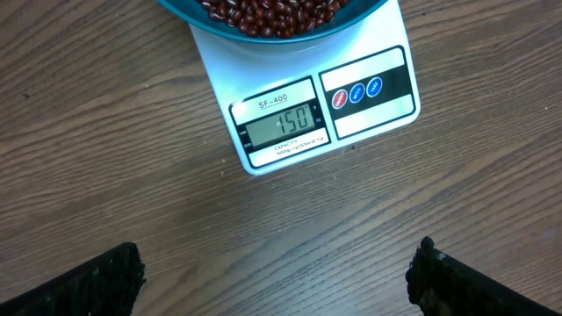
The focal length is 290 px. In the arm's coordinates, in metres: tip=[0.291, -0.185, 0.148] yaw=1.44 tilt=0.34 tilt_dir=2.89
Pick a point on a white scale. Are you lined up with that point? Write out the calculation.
White scale: pixel (314, 95)
Going straight down, the gripper lands at: (273, 175)
Error right in the picture ~ 0.031 m
Error up in the picture ~ 0.068 m
Picture right, in the arm's axes = (cos(yaw), sin(yaw)) = (cos(1.44), sin(1.44)) = (0.130, 0.991)
Picture up, in the arm's axes = (-sin(yaw), cos(yaw)) = (-0.991, 0.130)
Move = error right * picture right + error up * picture up = 0.031 * (0.130, 0.991) + 0.068 * (-0.991, 0.130) = (-0.063, 0.040) m
New position = tip + move = (0.291, -0.185) + (-0.063, 0.040) = (0.228, -0.145) m
Distance to move = sqrt((-0.063)**2 + 0.040**2) = 0.075 m
Lined up (within 0.02 m)? 0.075 >= 0.02, so no
